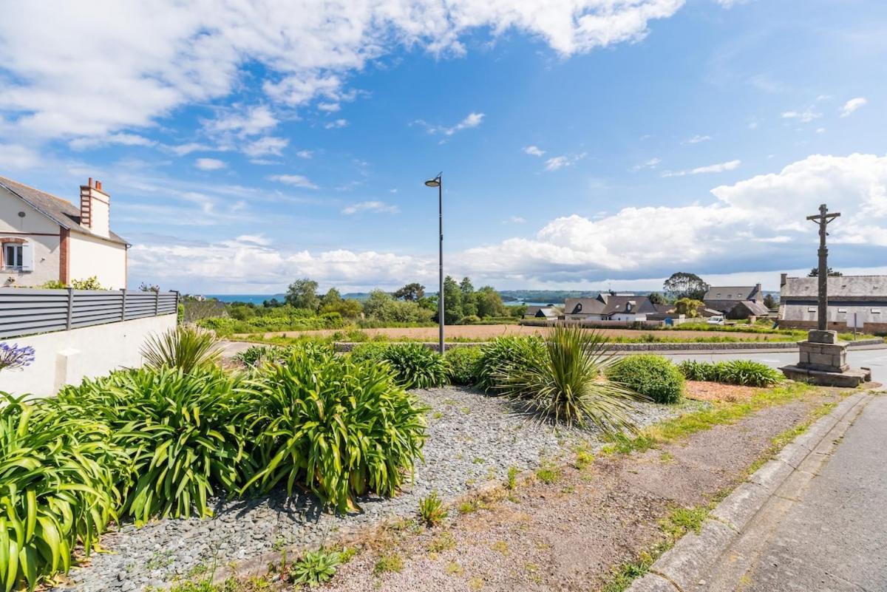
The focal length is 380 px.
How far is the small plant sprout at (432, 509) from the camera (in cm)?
285.0
